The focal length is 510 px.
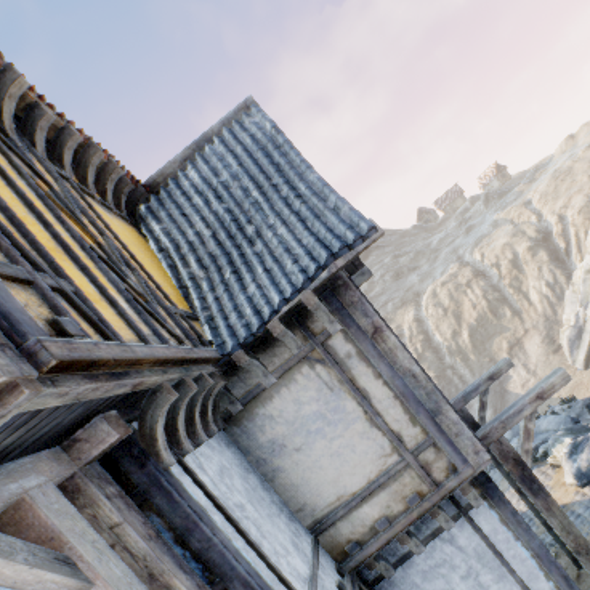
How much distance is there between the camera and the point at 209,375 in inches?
218

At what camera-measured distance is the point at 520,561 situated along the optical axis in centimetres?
621

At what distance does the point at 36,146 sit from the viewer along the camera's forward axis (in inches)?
223

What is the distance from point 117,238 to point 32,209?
197cm

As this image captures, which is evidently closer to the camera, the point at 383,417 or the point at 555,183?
the point at 383,417

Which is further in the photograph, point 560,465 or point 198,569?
point 560,465

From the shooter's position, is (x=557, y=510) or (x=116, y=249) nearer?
(x=116, y=249)

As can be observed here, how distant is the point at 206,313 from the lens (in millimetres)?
6539

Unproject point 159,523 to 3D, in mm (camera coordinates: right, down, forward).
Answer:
(-984, 1704, 3811)

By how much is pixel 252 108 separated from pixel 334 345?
13.9 feet

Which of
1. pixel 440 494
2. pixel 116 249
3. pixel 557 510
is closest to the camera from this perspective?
pixel 116 249

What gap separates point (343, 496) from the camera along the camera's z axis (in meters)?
6.02

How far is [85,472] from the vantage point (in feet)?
11.6

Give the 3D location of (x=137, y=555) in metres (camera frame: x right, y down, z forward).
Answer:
(-1.04, 1.75, 3.43)

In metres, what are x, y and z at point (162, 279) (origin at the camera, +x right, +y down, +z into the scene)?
(-1.53, -0.13, 6.62)

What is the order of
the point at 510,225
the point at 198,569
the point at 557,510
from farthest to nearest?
the point at 510,225 → the point at 557,510 → the point at 198,569

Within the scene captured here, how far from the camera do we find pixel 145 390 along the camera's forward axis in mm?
4105

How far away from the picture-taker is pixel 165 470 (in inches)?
155

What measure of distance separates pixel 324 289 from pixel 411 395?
1.64 m

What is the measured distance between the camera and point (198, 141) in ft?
28.3

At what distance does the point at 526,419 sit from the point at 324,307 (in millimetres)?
3171

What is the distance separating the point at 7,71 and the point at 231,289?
9.33 feet

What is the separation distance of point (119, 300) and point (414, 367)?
11.3ft
